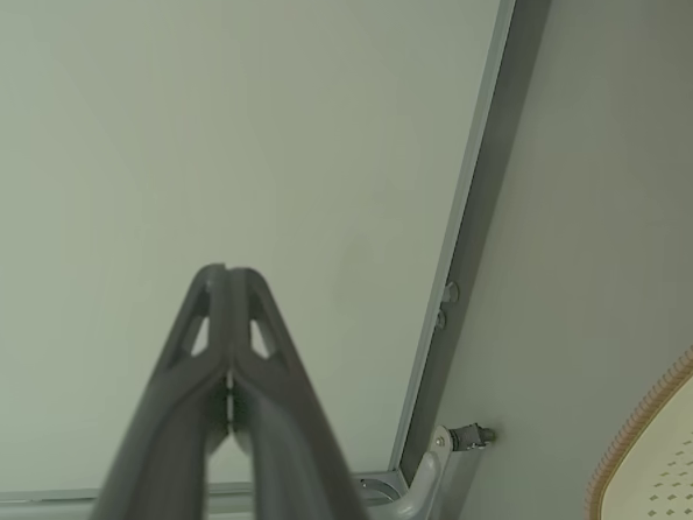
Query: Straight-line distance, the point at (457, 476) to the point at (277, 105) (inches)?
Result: 28.5 in.
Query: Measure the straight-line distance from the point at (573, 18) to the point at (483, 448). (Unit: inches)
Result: 25.4 in.
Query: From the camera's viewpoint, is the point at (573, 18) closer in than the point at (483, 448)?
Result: Yep.
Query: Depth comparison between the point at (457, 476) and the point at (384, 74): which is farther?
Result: The point at (457, 476).
